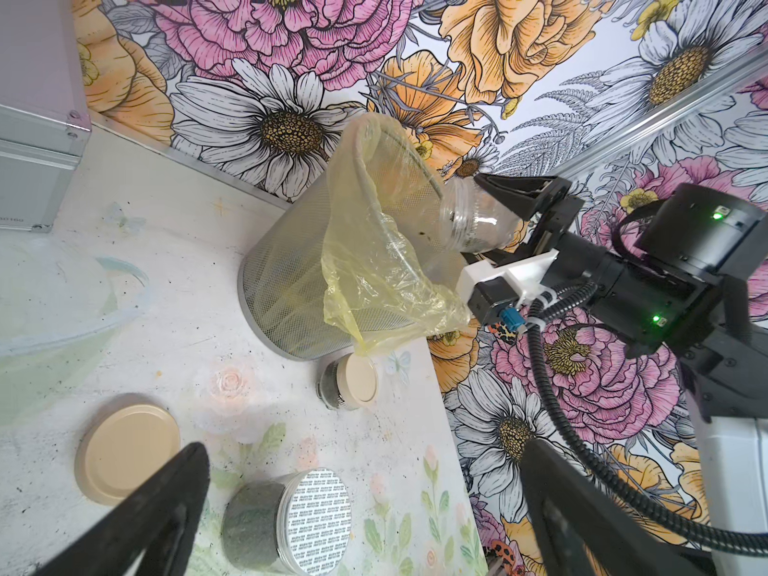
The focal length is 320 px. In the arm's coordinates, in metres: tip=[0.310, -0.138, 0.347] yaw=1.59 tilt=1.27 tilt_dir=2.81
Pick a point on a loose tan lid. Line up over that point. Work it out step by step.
Loose tan lid: at (127, 451)
Spot straight below the gripper: (77, 512)
Error right in the picture: about 0.016 m
Error up in the picture: about 0.044 m
Picture right, in the arm's axes = (cos(yaw), sin(yaw)) = (cos(1.59), sin(1.59)) = (-0.019, 1.000)
Picture up, in the arm's axes = (-sin(yaw), cos(yaw)) = (-1.000, -0.019)
Move = error right * picture right + error up * picture up = 0.016 * (-0.019, 1.000) + 0.044 * (-1.000, -0.019) = (-0.044, 0.015) m
Goal = tip + move = (0.310, -0.138) + (-0.044, 0.015) = (0.266, -0.123) m
Length of the move = sqrt((-0.044)^2 + 0.015^2) = 0.046 m
Lined up to begin with (within 0.02 m)? 0.046 >= 0.02, so no
